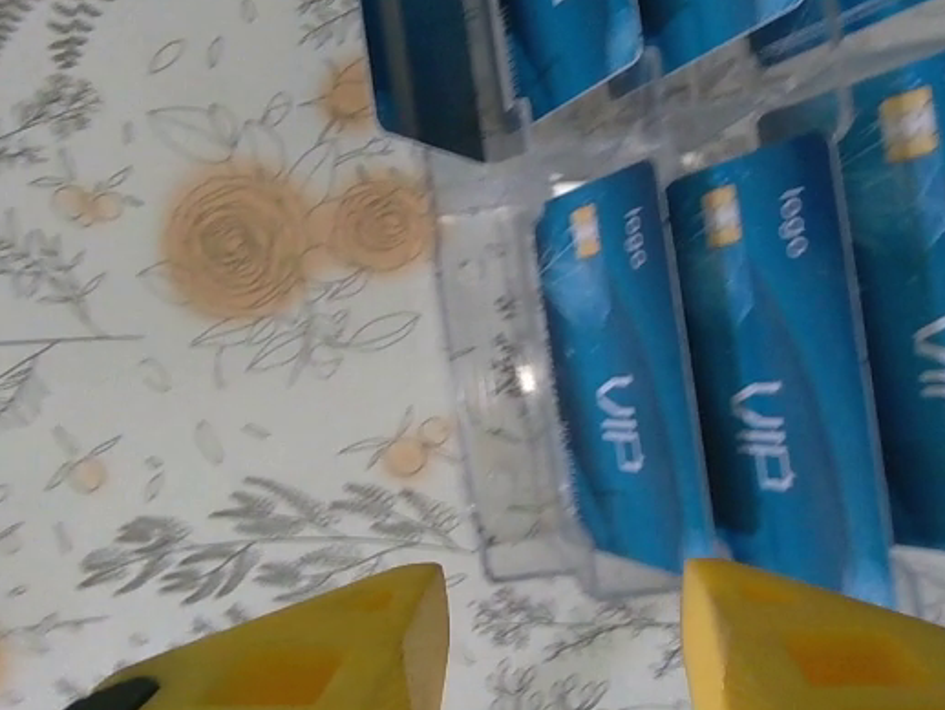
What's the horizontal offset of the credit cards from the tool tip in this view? right 1.6 inches
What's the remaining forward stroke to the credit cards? ~2.0 inches
